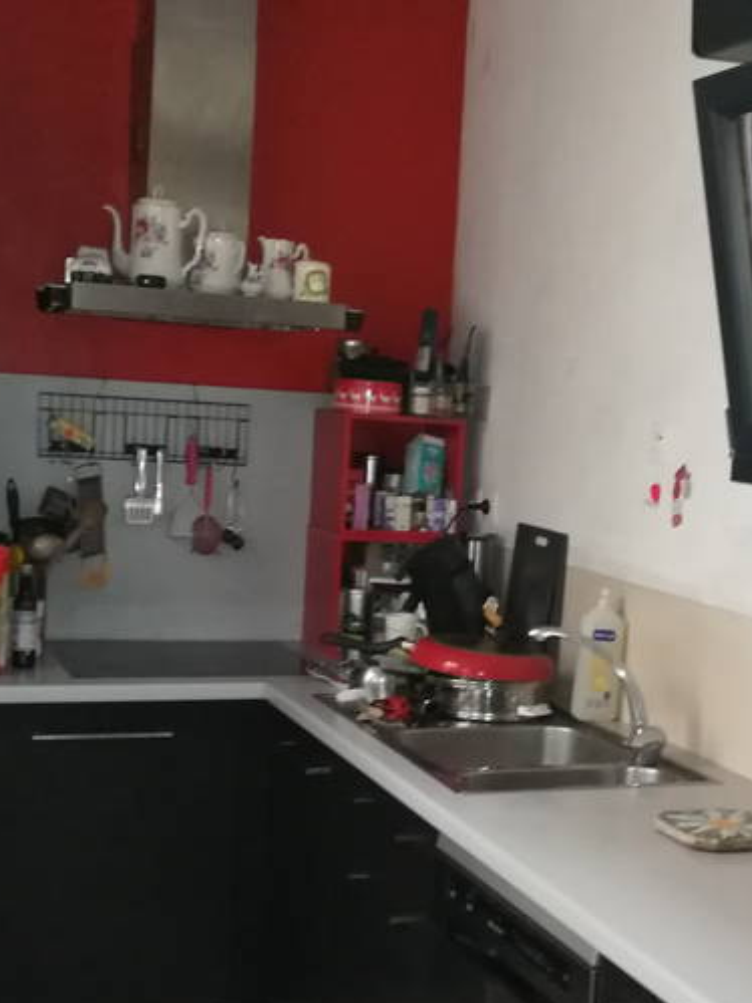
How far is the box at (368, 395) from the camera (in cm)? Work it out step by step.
Edge pixels: (332, 392), (403, 399)
Physical size ≈ 17.4 cm
Size in the image = √((403 − 332)² + (399 − 392)²) = 71 px
Focal length ≈ 1650 px
Distance = focal length × physical size / size in the image = 1650 × 17.4 / 71 = 404.4 cm
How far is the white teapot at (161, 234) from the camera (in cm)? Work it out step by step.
Edge pixels: (110, 239), (205, 239)
Physical size ≈ 20.6 cm
Size in the image = 205 − 110 = 95 px
Distance = focal length × physical size / size in the image = 1650 × 20.6 / 95 = 357.8 cm
